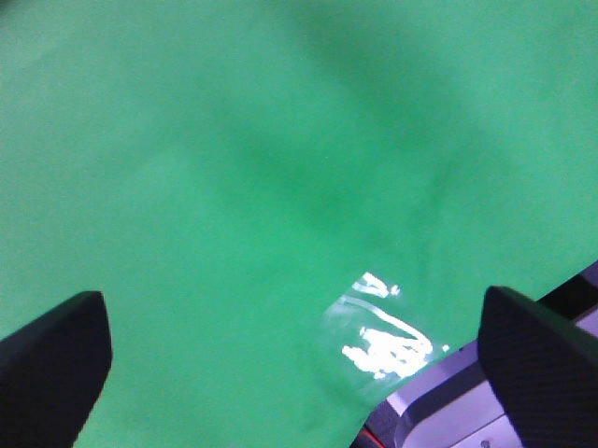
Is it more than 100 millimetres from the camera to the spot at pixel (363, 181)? yep
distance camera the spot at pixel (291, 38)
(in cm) 27.2 centimetres
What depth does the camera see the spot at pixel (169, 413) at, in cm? 31.9 centimetres
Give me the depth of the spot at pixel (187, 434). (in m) 0.321 metres
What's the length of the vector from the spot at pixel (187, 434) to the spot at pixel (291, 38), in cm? 27.1 centimetres
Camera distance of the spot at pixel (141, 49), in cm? 28.0 centimetres
